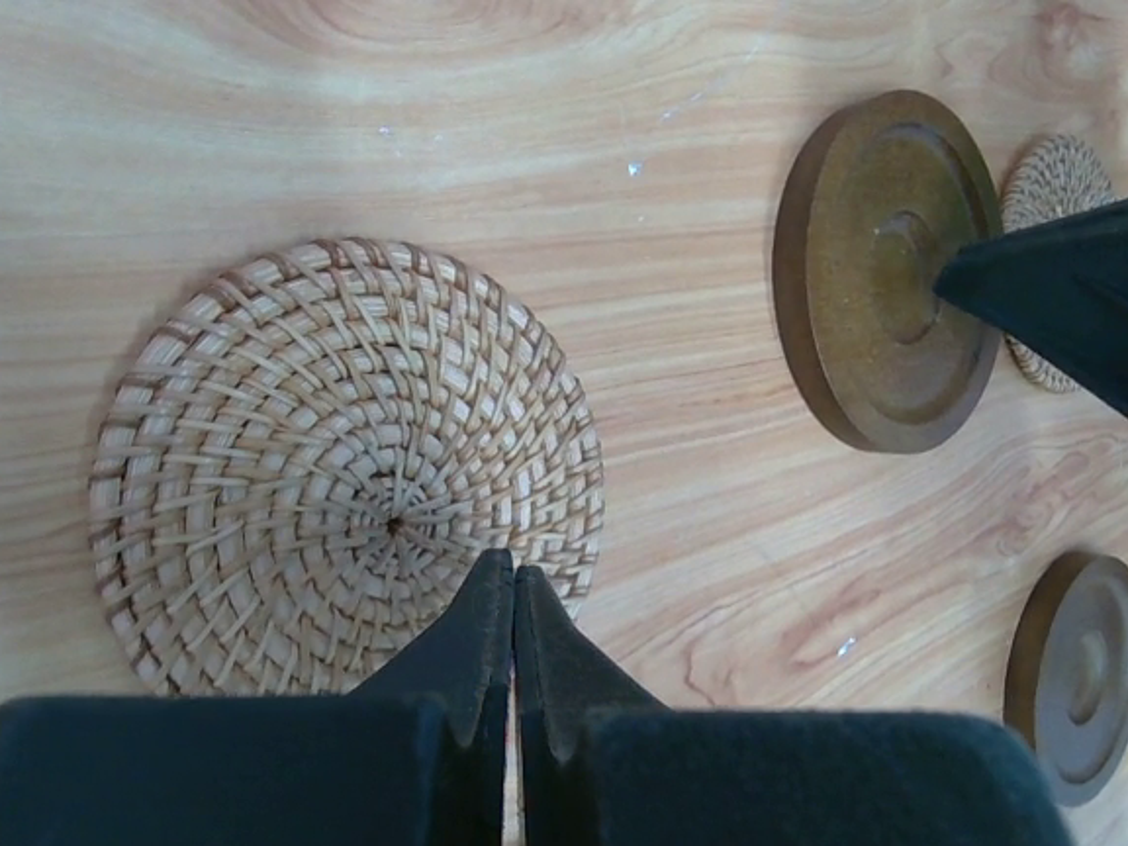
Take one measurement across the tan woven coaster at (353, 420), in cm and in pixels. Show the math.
Real span ≈ 10.2 cm
Edge pixels: (94, 545), (576, 381)
Span in pixels = √((576 - 94)² + (545 - 381)²) = 509 px
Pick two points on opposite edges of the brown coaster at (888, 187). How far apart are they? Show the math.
Real span ≈ 10.6 cm
Edge pixels: (883, 451), (889, 93)
Span in pixels = √((889 - 883)² + (451 - 93)²) = 358 px
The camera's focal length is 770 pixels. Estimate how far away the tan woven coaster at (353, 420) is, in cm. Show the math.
Depth = focal length · real span / span in pixels = 770 · 10.2 / 509 = 15.4 cm
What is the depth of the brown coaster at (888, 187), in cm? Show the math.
Depth = focal length · real span / span in pixels = 770 · 10.6 / 358 = 22.8 cm
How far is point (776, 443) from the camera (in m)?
0.22
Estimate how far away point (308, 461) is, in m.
0.14
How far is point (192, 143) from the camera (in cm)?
13.2
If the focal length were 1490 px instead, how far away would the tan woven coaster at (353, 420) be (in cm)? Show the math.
Depth = focal length · real span / span in pixels = 1490 · 10.2 / 509 = 29.9 cm
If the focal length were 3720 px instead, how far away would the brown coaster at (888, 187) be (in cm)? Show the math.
Depth = focal length · real span / span in pixels = 3720 · 10.6 / 358 = 110.1 cm
